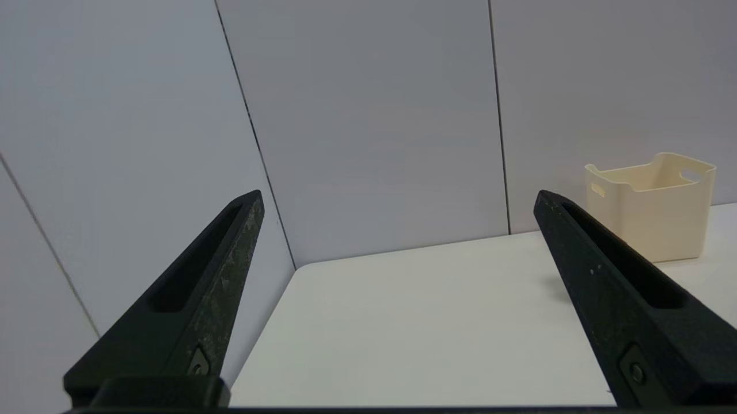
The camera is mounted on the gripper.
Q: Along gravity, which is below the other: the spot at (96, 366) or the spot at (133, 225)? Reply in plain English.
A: Of the spot at (96, 366) and the spot at (133, 225), the spot at (133, 225) is lower.
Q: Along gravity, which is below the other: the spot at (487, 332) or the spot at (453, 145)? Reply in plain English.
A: Of the spot at (487, 332) and the spot at (453, 145), the spot at (487, 332) is lower.
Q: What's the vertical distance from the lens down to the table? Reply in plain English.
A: The lens's height over the table is 30 centimetres.
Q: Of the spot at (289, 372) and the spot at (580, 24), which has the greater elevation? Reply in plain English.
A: Of the spot at (289, 372) and the spot at (580, 24), the spot at (580, 24) is higher.
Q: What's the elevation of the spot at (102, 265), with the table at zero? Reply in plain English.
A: The spot at (102, 265) is 21 centimetres above the table.
